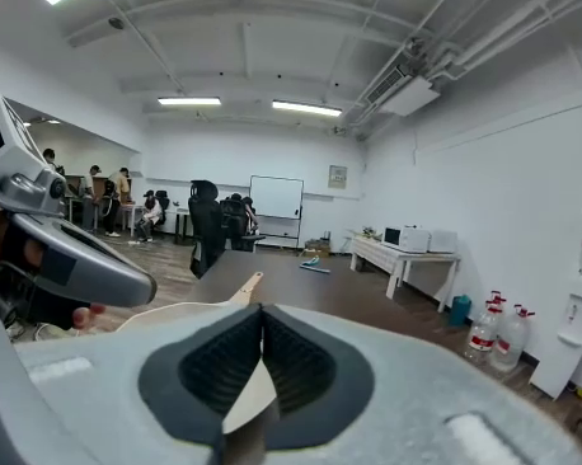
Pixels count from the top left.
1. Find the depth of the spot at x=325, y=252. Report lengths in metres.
Around 4.9 meters.
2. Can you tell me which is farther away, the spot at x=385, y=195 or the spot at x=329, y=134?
The spot at x=329, y=134.
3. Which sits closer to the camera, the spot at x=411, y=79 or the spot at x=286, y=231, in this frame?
The spot at x=411, y=79.
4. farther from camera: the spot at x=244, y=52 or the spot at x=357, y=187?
The spot at x=357, y=187.
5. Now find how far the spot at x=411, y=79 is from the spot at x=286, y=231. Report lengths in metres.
Around 3.9 meters.
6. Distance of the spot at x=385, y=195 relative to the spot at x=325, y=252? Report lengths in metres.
Around 2.0 meters.
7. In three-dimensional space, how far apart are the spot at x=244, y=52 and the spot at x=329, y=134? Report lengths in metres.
Around 3.0 meters.
